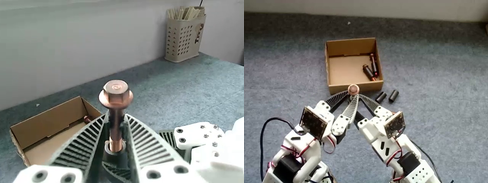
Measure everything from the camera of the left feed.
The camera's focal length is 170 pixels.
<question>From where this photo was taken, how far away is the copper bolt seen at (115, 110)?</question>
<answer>approximately 4.3 inches</answer>
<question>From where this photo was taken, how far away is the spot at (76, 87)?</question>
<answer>approximately 21.3 inches</answer>
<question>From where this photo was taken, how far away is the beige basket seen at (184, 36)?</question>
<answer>approximately 24.9 inches</answer>
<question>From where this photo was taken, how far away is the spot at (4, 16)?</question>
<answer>approximately 14.8 inches</answer>
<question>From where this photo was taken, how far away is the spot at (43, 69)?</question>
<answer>approximately 18.6 inches</answer>
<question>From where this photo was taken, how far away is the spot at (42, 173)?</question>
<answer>approximately 2.9 inches</answer>
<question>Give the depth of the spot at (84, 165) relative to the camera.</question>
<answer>approximately 3.2 inches</answer>
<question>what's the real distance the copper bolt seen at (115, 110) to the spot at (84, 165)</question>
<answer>approximately 1.5 inches</answer>
